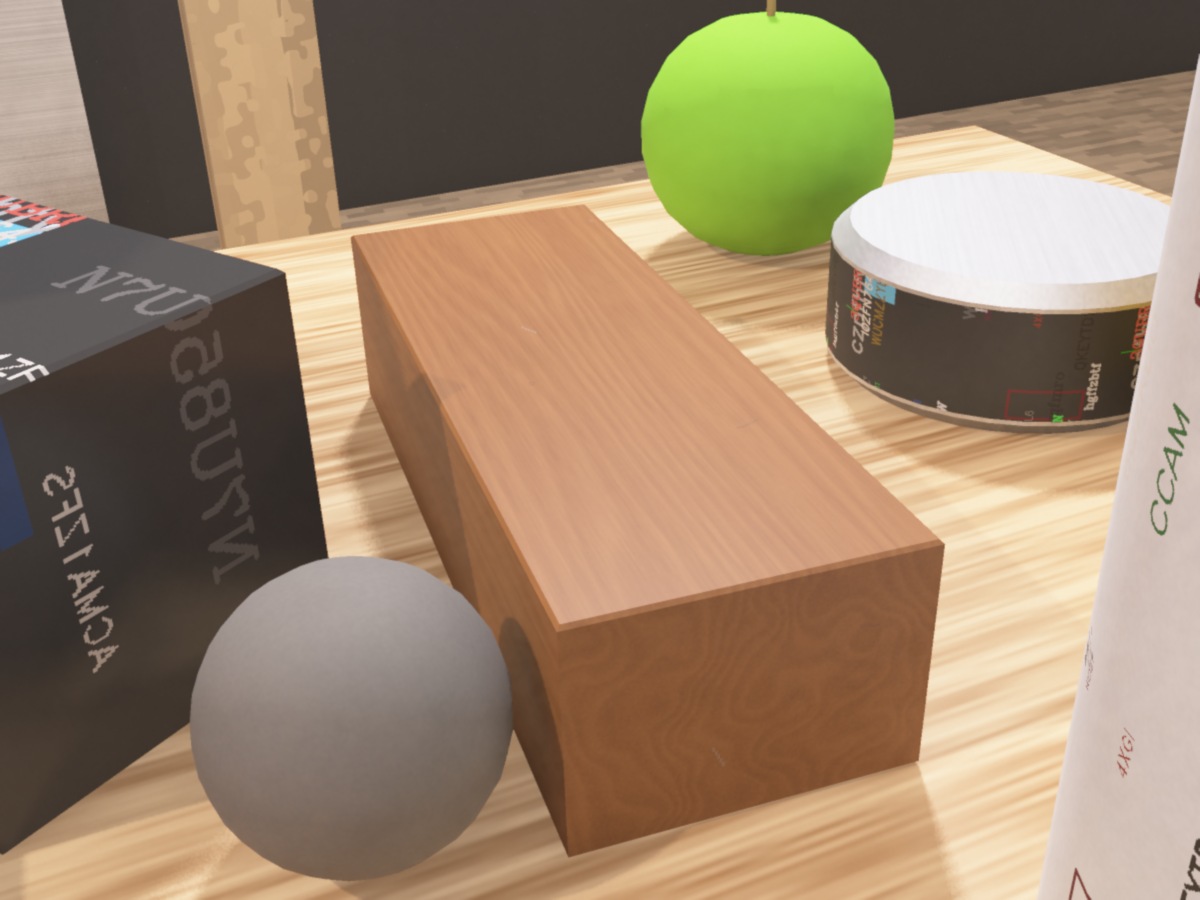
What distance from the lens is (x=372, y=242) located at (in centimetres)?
28.6

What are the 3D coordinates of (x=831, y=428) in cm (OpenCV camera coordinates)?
(5.1, -0.5, 29.0)

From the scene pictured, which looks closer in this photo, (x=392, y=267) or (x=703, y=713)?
(x=703, y=713)

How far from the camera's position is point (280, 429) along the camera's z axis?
0.208m

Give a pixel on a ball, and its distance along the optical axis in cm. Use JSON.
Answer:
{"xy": [351, 718], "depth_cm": 15.6}

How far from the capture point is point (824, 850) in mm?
182

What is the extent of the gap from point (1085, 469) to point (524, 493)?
138 millimetres

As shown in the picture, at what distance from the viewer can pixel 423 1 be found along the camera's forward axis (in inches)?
99.05

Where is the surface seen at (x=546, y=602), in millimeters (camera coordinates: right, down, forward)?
(-7, 20, 167)

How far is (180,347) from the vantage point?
0.187m

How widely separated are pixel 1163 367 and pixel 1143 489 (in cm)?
1.1

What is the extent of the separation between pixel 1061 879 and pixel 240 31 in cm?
159.8

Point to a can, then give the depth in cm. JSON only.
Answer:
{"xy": [996, 298], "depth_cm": 27.0}

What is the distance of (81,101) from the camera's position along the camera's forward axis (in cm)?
205.6

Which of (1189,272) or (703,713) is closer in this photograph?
(1189,272)

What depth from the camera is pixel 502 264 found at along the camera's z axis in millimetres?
273

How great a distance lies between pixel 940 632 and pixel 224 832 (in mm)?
121

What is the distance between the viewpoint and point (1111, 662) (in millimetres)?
120

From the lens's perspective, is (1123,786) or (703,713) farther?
(703,713)
